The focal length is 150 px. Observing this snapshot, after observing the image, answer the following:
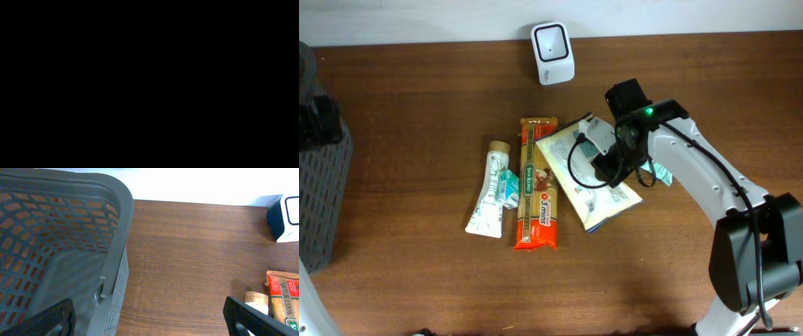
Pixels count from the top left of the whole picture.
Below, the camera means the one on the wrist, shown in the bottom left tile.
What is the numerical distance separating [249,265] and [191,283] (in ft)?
0.611

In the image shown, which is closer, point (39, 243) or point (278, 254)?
point (39, 243)

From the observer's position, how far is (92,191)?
9.18 inches

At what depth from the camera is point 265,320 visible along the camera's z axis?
64 mm

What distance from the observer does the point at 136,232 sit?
51.3 centimetres

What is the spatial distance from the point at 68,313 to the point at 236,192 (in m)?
0.577

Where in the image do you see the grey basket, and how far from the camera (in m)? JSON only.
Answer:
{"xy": [56, 238], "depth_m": 0.410}

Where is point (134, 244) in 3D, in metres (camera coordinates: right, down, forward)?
(-0.050, -0.025, 0.495)

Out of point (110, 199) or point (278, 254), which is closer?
point (110, 199)

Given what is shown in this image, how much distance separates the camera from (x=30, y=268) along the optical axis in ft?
1.239

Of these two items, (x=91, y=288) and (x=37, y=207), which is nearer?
(x=37, y=207)

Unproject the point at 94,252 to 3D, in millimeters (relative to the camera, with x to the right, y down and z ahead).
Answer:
(-173, -2, 467)

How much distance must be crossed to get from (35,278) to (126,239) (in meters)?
0.356

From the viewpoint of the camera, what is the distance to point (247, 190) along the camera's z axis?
0.485m

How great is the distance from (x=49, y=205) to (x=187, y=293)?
1.290 feet

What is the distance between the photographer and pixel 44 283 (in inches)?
16.73

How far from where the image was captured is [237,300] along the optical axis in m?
0.081

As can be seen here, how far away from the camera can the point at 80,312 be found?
403 millimetres
